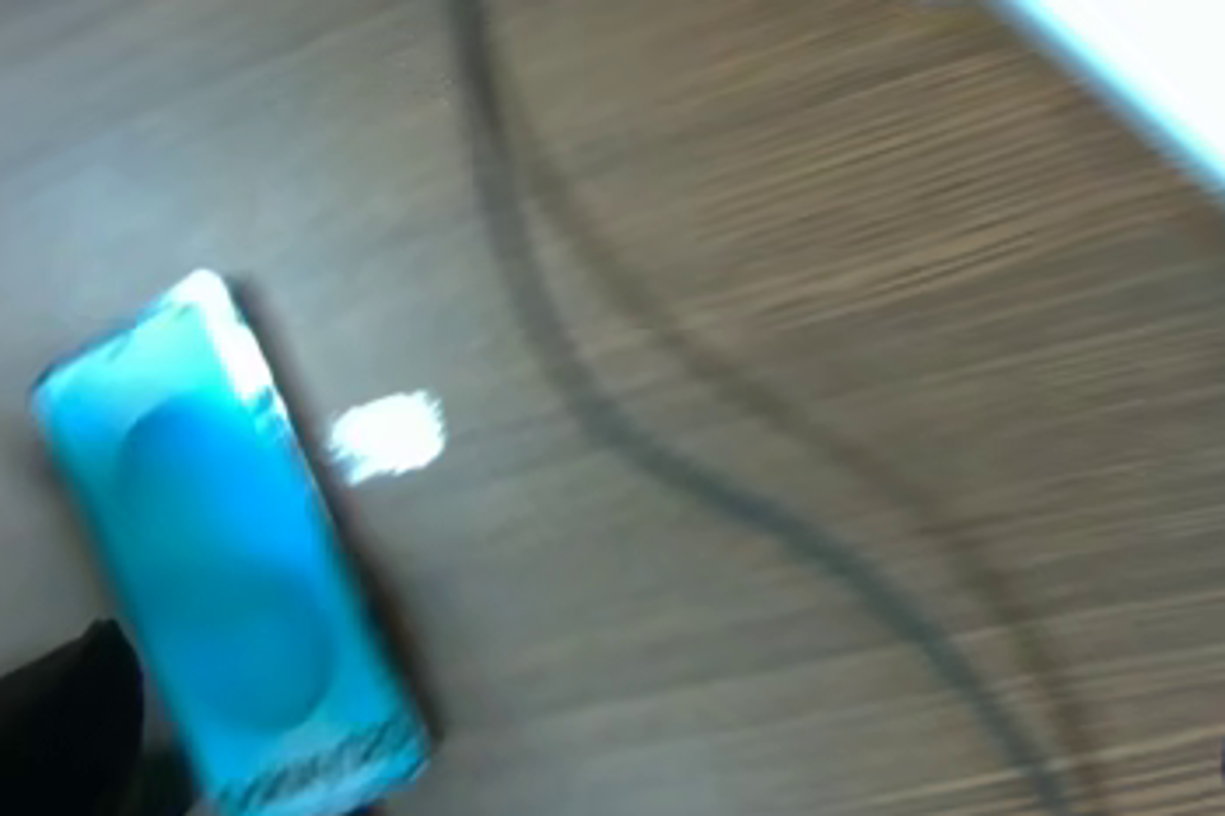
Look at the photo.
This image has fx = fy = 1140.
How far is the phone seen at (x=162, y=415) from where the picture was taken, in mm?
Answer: About 313 millimetres.
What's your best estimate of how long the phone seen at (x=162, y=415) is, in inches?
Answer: I'd say 5.7 inches.
